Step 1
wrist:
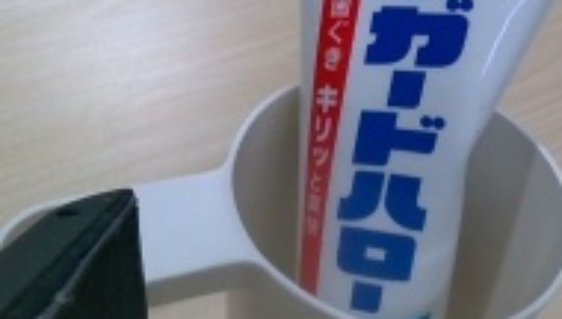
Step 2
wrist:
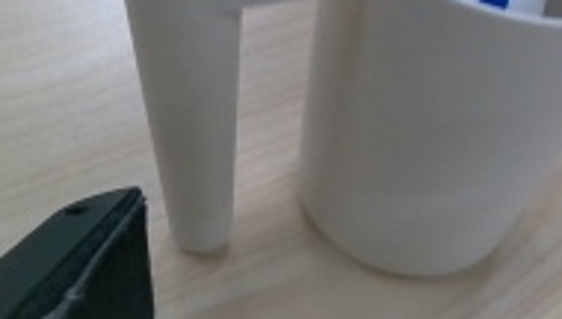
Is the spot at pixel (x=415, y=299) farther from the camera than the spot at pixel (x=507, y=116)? Yep
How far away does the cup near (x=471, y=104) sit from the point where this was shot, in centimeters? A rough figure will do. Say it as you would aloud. Thirteen centimetres
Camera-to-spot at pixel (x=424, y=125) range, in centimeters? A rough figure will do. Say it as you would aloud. Fourteen centimetres
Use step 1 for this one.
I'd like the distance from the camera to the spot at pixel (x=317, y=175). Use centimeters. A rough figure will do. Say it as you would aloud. Fourteen centimetres
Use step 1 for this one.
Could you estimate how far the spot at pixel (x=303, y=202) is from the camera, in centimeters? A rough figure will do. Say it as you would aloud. Fifteen centimetres
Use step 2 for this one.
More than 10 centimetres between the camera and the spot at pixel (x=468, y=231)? Yep
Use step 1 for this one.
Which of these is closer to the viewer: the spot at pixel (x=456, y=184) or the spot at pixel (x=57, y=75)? The spot at pixel (x=456, y=184)
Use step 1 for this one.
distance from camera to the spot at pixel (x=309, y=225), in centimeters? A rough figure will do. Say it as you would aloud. Fifteen centimetres
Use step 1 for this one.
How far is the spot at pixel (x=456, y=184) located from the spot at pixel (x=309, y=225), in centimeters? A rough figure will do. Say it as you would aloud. Four centimetres
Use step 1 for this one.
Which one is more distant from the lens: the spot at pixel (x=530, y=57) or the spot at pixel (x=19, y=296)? The spot at pixel (x=530, y=57)
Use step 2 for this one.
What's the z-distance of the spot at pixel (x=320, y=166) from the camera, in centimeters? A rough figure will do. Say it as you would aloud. Seventeen centimetres
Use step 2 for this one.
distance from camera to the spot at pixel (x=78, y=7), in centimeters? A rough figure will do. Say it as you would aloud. Twenty-five centimetres
